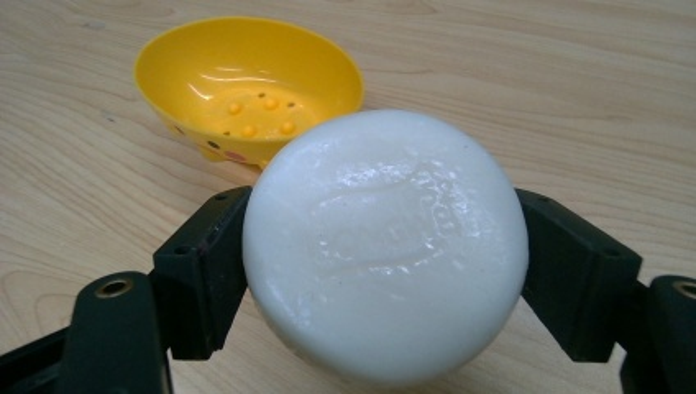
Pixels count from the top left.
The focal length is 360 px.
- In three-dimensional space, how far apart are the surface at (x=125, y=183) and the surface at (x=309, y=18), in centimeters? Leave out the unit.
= 18
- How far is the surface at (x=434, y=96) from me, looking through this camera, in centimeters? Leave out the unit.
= 22
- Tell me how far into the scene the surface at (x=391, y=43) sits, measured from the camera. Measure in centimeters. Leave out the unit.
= 25
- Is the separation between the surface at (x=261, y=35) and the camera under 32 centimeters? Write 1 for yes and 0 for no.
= 1
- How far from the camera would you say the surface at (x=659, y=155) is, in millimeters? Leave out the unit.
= 182
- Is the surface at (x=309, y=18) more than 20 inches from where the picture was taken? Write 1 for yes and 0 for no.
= 0
